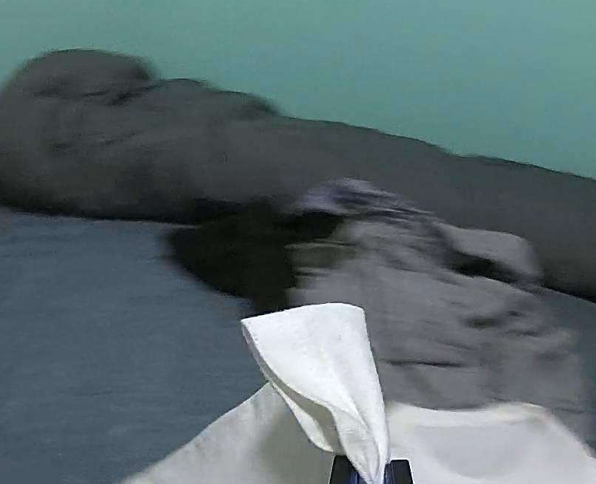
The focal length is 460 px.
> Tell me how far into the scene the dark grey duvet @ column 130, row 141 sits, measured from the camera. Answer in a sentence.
The camera is 73.7 cm from the dark grey duvet @ column 130, row 141.
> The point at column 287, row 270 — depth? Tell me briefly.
I'd estimate 63.5 cm.
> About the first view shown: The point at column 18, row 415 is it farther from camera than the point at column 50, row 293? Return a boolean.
false
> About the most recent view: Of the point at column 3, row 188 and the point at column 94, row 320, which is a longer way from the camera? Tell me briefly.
My answer is the point at column 3, row 188.
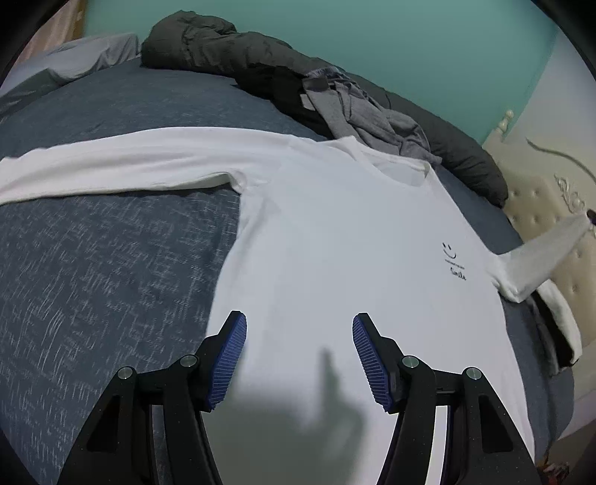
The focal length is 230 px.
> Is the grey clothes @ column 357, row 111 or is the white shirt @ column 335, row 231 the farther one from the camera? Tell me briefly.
The grey clothes are deeper.
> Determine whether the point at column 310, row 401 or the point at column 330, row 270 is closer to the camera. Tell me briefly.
I'd say the point at column 310, row 401.
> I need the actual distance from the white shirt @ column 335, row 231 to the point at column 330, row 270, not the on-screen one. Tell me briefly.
Looks like 5.5 cm.
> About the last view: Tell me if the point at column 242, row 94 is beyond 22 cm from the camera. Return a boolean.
true
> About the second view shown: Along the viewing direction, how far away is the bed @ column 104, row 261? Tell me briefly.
The depth is 14.2 cm.
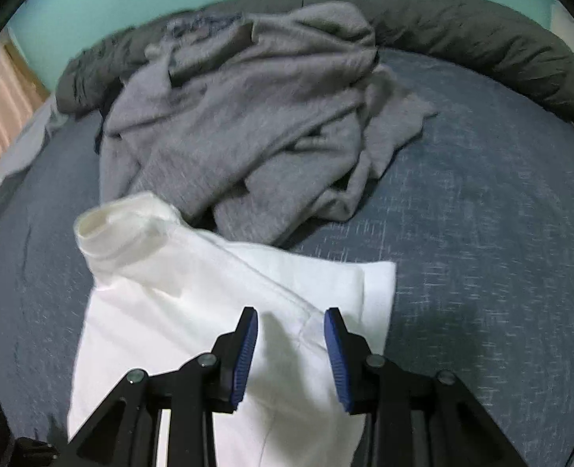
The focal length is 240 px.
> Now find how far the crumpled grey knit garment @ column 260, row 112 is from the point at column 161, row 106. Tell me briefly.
I get 13.1 cm.
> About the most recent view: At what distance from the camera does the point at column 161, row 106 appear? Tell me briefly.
Somewhere near 22.6 cm.
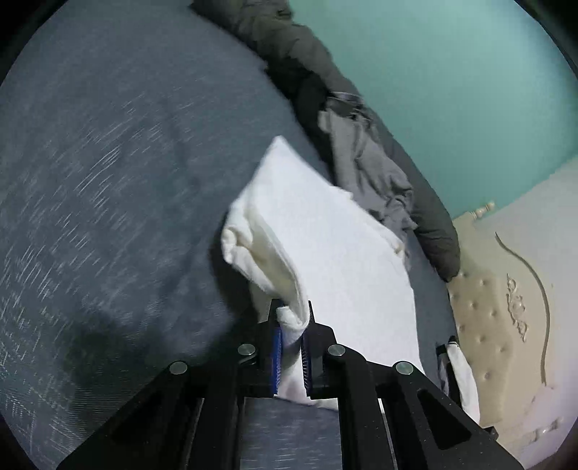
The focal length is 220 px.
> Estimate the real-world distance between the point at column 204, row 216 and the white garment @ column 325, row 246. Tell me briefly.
~14.5 cm
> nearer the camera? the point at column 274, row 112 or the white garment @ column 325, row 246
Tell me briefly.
I'd say the white garment @ column 325, row 246.
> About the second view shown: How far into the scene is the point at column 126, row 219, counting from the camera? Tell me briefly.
Maybe 17.3 cm.
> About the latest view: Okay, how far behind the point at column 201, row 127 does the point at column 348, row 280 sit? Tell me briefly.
5.0 cm.
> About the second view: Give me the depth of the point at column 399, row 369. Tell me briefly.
About 6.9 cm.
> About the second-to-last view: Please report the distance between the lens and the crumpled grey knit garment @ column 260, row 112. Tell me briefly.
It's about 19.6 cm away.
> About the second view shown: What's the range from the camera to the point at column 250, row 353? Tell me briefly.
It's about 14.9 cm away.
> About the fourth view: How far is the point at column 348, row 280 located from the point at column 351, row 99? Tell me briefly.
Roughly 53.6 cm.
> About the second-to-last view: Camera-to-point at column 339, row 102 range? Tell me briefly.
About 20.6 cm.
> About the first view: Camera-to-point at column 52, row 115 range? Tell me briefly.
About 72.0 cm from the camera.
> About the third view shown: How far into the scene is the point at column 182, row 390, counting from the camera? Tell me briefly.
Roughly 5.8 cm from the viewpoint.
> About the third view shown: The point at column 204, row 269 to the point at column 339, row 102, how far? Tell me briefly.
Looks like 19.0 cm.
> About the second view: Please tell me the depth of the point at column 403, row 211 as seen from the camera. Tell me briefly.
Its depth is about 35.7 cm.
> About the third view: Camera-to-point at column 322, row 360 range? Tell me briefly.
That's 11.8 cm.
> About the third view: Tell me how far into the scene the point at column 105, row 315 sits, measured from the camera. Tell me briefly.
Its depth is about 15.6 cm.
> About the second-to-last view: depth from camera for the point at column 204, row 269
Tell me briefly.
The point at column 204, row 269 sits about 14.5 cm away.
